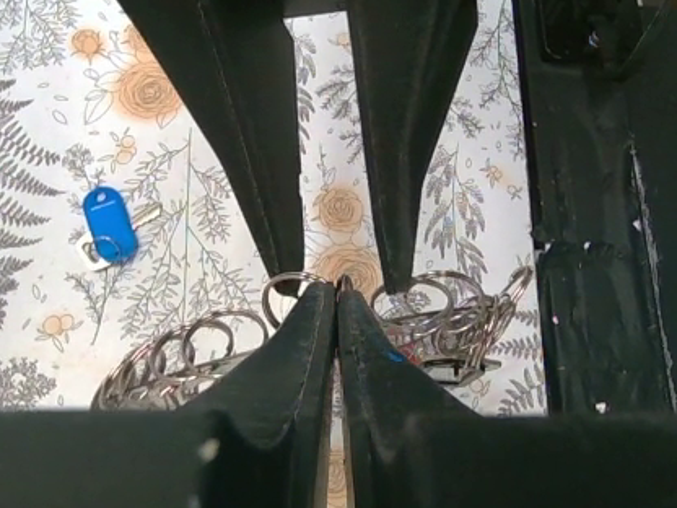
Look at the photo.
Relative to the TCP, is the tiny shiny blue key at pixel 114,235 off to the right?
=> No
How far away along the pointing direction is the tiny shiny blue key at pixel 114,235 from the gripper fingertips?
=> 142 mm in the pointing direction.
